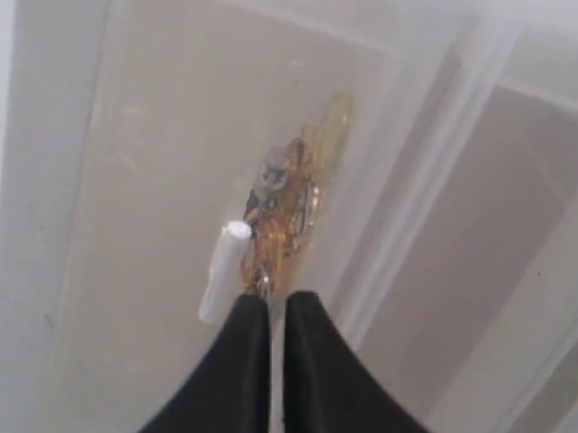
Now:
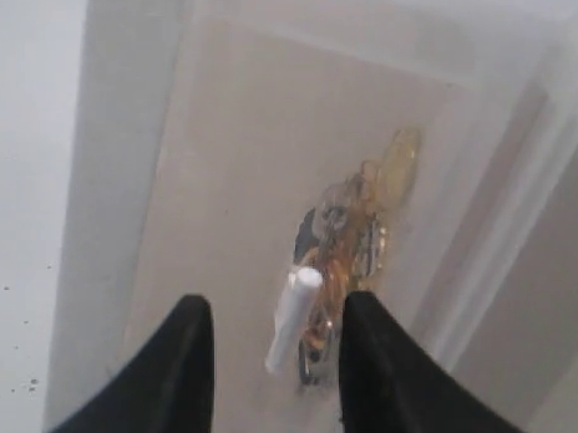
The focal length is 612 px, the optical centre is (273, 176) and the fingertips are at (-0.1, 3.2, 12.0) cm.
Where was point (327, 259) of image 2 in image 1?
[266, 218]
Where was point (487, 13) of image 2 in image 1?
out of view
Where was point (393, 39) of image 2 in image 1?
[324, 6]
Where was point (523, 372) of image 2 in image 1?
[446, 327]
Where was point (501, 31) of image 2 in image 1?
[420, 1]
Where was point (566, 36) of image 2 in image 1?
[477, 6]
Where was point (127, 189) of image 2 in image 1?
[62, 141]
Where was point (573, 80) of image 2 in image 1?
[483, 47]
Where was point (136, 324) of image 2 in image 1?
[76, 273]
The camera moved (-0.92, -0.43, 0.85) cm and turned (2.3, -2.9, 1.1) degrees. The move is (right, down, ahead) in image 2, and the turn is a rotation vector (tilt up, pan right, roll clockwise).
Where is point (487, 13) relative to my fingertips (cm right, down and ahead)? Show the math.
Match in image 1: out of view, so can't triangulate
Depth by eye ≈ 13.0 cm
Right of the camera = (x - centre x) × depth / focal length = (487 - 273) × 13.0 / 612 = 4.5 cm
Down from the camera = (y - centre y) × depth / focal length = (13 - 176) × 13.0 / 612 = -3.5 cm
From the fingertips = (right, down, depth) - fingertips = (4.5, -3.5, 13.0) - (-0.1, 3.2, 12.0) = (4.6, -6.7, 1.0) cm
Is that point where the fingertips would close? no
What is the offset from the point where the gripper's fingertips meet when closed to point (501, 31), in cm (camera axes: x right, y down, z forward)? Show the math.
Match in image 1: (420, 1)
Lens distortion: small
Corrected for the turn = (420, 1) rotated by (-2.3, 2.9, -1.1) degrees = (448, 22)
Shift in x = 448 - 501 = -53 px
Pixels from centre = 448 - 273 = 175 px
Depth = (focal length × move right - pixels from centre × move ahead) / shift = (612 × (-0.92) - 175 × 0.85) / (-53) = (-563.04 - 148.75) / (-53) = -711.79 / (-53) = 13.4 cm
Right of the camera = (x - centre x) × depth / focal length = (501 - 273) × 13.4 / 612 = 5.0 cm
Down from the camera = (y - centre y) × depth / focal length = (31 - 176) × 13.4 / 612 = -3.2 cm
From the fingertips = (right, down, depth) - fingertips = (5.0, -3.2, 13.4) - (-0.1, 3.2, 12.0) = (5.1, -6.4, 1.4) cm
Is that point where the fingertips would close? no
